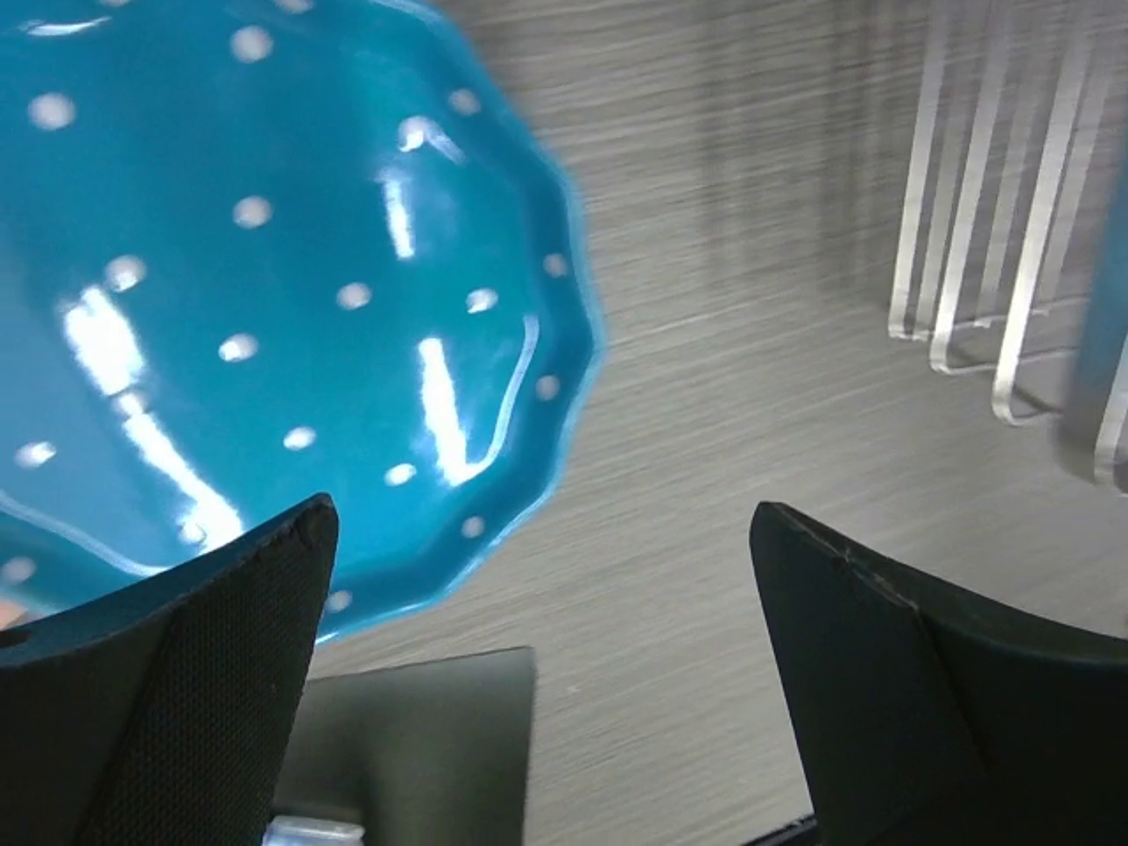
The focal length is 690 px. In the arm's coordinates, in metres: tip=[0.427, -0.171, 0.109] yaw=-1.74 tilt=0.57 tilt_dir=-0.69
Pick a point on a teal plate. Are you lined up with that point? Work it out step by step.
Teal plate: pixel (295, 272)
Spot straight below the gripper: (472, 388)
Error right in the picture: about -0.049 m
Error up in the picture: about 0.039 m
Picture right, in the arm's axes = (cos(yaw), sin(yaw)) = (cos(-1.74), sin(-1.74)) = (-0.168, -0.986)
Picture up, in the arm's axes = (-sin(yaw), cos(yaw)) = (0.986, -0.168)
Move = error right * picture right + error up * picture up = -0.049 * (-0.168, -0.986) + 0.039 * (0.986, -0.168) = (0.047, 0.042) m
Goal = tip + move = (0.427, -0.171) + (0.047, 0.042) = (0.474, -0.129) m
Distance to move = sqrt(0.047^2 + 0.042^2) = 0.063 m
Lined up (within 0.02 m)? 0.063 >= 0.02, so no
